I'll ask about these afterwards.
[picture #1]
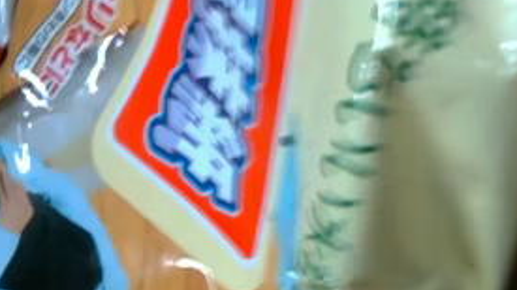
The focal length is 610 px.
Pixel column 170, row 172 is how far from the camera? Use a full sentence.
Pixel column 170, row 172 has a depth from the camera of 9.7 cm.

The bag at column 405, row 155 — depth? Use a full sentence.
From the viewpoint of this photo, the bag at column 405, row 155 is 6.7 cm away.

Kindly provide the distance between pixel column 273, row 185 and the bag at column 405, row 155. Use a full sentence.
The straight-line distance between pixel column 273, row 185 and the bag at column 405, row 155 is 2.1 cm.

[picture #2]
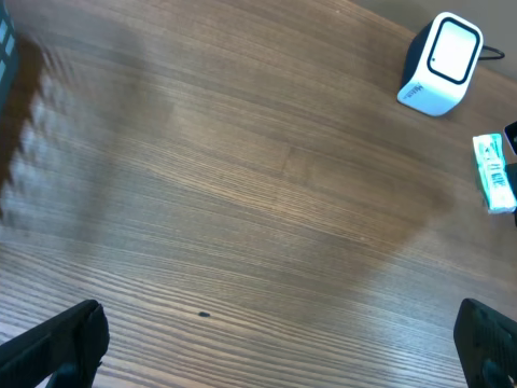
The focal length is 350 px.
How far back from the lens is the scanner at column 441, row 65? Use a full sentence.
The scanner at column 441, row 65 is at a depth of 48.8 cm.

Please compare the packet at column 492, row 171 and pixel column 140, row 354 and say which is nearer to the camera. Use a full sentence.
Comparing the packet at column 492, row 171 with pixel column 140, row 354, the nearer to the camera is the packet at column 492, row 171.

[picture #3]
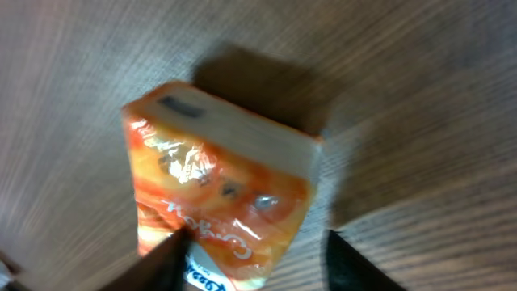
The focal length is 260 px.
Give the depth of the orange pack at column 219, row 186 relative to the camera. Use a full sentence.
The orange pack at column 219, row 186 lies at roughly 6.7 cm from the camera.

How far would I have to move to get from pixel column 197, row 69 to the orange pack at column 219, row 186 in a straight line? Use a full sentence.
The distance of pixel column 197, row 69 from the orange pack at column 219, row 186 is about 4.0 cm.

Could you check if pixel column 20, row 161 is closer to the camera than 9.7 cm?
no

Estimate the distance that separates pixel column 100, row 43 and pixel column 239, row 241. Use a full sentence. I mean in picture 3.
The distance of pixel column 100, row 43 from pixel column 239, row 241 is about 8.2 cm.

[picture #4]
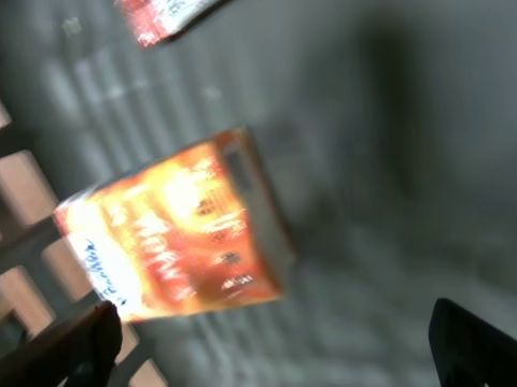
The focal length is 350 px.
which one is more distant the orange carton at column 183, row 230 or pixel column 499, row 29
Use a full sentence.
Of the orange carton at column 183, row 230 and pixel column 499, row 29, the one with the larger depth is the orange carton at column 183, row 230.

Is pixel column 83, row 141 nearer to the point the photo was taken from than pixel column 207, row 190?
no

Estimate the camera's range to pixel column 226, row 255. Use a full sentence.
The depth of pixel column 226, row 255 is 10.7 cm.

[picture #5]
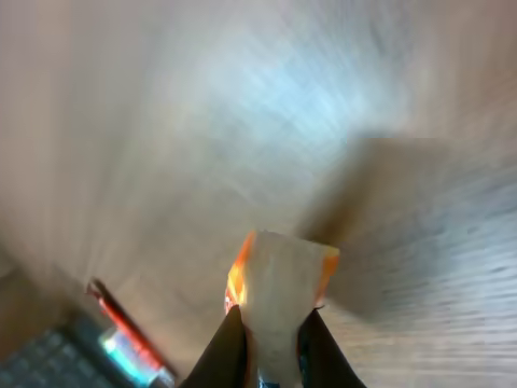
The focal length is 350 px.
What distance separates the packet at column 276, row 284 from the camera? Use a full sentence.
The camera sees the packet at column 276, row 284 at a depth of 8.5 cm.

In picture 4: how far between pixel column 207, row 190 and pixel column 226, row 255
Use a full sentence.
Measured point to point, pixel column 207, row 190 and pixel column 226, row 255 are 2.1 cm apart.

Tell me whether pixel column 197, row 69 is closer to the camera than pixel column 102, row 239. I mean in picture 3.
yes

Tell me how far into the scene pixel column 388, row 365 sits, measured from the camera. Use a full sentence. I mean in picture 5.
The distance between the lens and pixel column 388, row 365 is 14.7 cm.

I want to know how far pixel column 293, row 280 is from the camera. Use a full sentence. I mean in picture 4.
The camera's distance to pixel column 293, row 280 comes out to 14.0 cm.

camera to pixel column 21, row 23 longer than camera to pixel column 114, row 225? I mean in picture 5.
no

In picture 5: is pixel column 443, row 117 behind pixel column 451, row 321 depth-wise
no

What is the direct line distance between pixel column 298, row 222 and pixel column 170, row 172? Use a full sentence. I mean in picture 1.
The straight-line distance between pixel column 298, row 222 and pixel column 170, row 172 is 2.9 cm.

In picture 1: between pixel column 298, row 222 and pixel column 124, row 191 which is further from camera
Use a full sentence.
Checking pixel column 298, row 222 against pixel column 124, row 191, the farther from the camera turns out to be pixel column 124, row 191.

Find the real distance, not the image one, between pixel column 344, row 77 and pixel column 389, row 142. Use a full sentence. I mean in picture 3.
A straight line from pixel column 344, row 77 to pixel column 389, row 142 would be 2.3 cm long.

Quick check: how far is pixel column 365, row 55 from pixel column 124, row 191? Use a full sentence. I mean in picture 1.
As the crow flies, pixel column 365, row 55 to pixel column 124, row 191 is 5.3 cm.

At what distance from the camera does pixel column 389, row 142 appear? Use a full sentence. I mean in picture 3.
Pixel column 389, row 142 appears at a camera distance of 7.6 cm.

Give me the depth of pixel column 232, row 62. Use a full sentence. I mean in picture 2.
Looking through the camera, pixel column 232, row 62 is about 48.9 cm away.

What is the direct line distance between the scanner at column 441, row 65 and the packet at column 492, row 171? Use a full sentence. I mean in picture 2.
A string stretched from the scanner at column 441, row 65 to the packet at column 492, row 171 would measure 23.0 cm.

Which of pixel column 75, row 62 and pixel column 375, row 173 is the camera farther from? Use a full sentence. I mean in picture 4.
Of pixel column 75, row 62 and pixel column 375, row 173, the camera is farther from pixel column 75, row 62.

